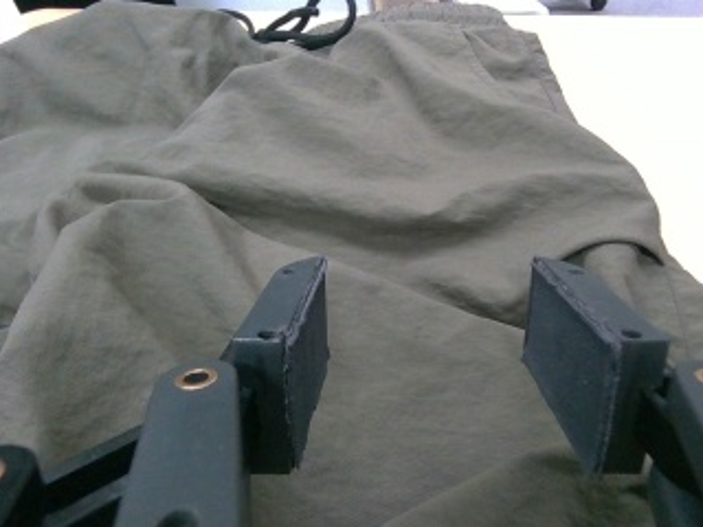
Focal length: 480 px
The range from the camera to the smooth leg panel at (x=383, y=218) is 0.206 m.
Between the surface at (x=436, y=308) and the surface at (x=130, y=58), the more distant from the lens is the surface at (x=130, y=58).
From the look of it, the surface at (x=389, y=367) is 0.166 m from the camera.
From where the picture was taken, the surface at (x=598, y=253) is about 0.175 m away.
In terms of distance to the camera, between the surface at (x=332, y=413) and the surface at (x=471, y=167) the larger belongs to the surface at (x=471, y=167).
The depth of the surface at (x=449, y=431) is 0.151 m.
